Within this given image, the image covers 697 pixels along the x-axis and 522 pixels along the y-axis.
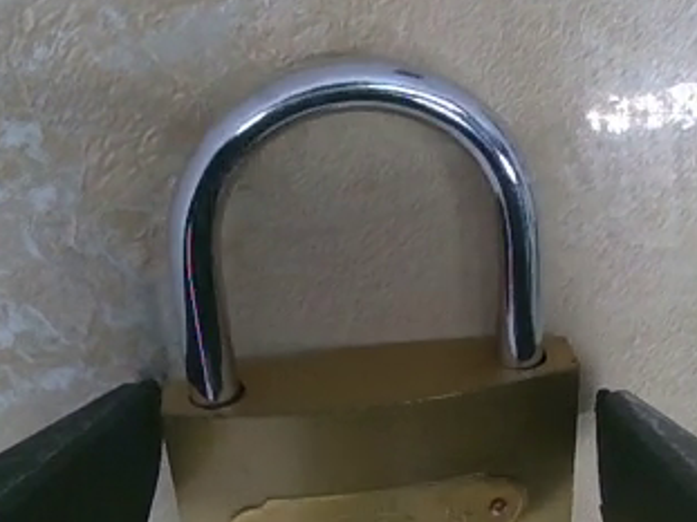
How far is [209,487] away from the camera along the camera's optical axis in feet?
0.465

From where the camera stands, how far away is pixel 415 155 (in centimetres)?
13.3

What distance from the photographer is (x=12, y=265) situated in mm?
143

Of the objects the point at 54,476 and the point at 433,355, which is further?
the point at 433,355

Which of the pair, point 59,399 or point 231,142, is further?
point 59,399

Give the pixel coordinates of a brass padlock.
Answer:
(366, 502)

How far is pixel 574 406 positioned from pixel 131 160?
0.080m

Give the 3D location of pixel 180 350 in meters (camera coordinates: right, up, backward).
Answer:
(-0.028, -0.015, -0.150)

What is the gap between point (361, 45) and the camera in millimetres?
126

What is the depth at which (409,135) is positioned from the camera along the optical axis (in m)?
0.132

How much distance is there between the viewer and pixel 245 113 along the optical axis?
13.0 cm

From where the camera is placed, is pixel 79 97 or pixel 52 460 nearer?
pixel 52 460

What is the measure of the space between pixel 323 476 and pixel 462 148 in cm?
5.6

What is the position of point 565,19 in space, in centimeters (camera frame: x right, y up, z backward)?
(3.1, 3.5, -12.4)

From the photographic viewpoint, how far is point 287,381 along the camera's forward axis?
0.143 metres

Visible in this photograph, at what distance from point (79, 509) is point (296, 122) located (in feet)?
0.199

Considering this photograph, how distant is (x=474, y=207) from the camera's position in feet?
0.450
